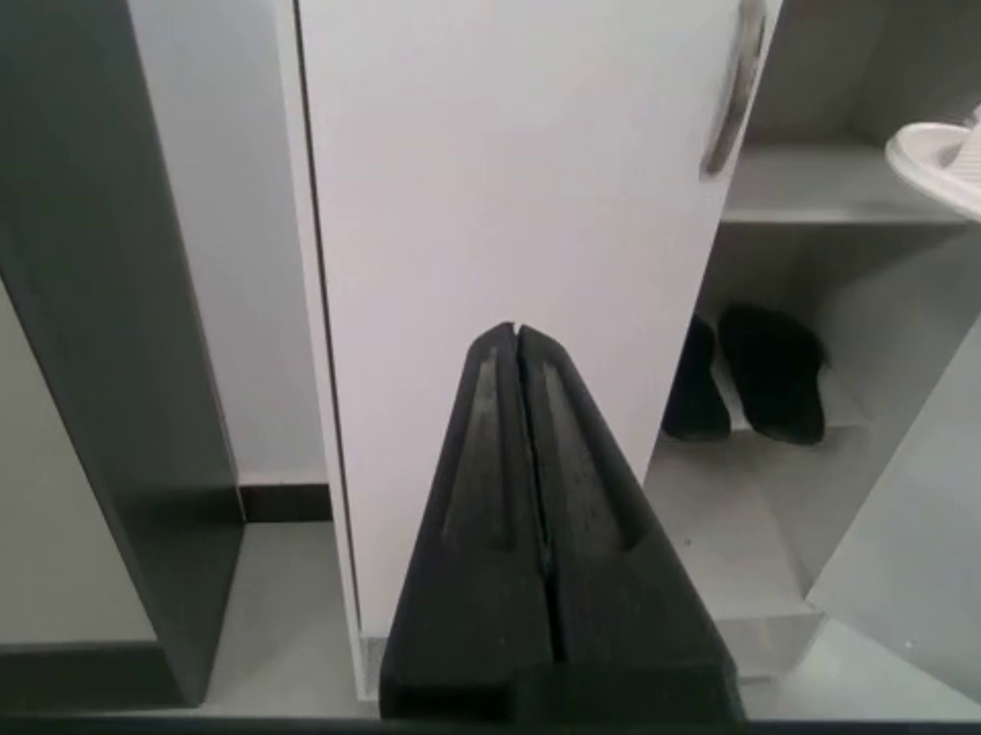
Should the camera pan right to bring the dark slipper to the centre of the shot?
Yes.

If the goal is to get the metal handle nearer the photo's vertical midline, should I tap its right or left side?
Right.

If the two objects were slid sideways until they lined up along the camera's line of sight, which would be blocked from view, the metal handle or the dark slipper?
The dark slipper.

To slip past the metal handle without contact, should the gripper travel along the left or right part of the frame?
Left.

Reading the image from its top edge downward, does the metal handle come after the dark slipper?
No.

Suppose the metal handle were placed in the dark slipper's spot. Would it appear larger in the camera image than it does now?
No.

